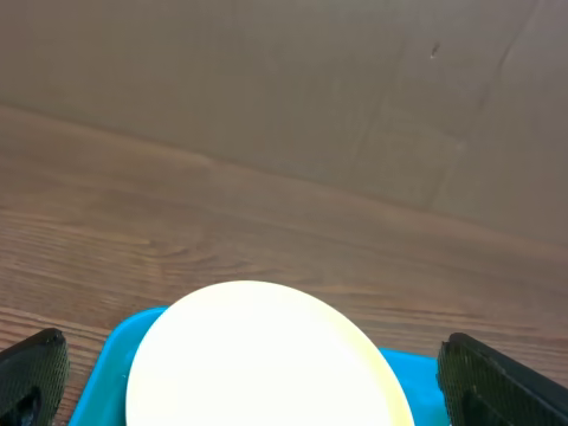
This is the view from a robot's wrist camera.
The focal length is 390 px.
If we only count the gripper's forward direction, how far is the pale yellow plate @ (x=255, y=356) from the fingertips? approx. 14.2 cm
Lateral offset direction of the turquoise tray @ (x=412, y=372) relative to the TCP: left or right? right
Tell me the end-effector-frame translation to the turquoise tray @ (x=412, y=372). right by 13.2 cm, down by 18.8 cm, forward by 15.9 cm
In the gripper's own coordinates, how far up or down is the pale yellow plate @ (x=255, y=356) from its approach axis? down by 15.2 cm
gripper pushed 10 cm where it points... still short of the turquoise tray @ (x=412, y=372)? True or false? true
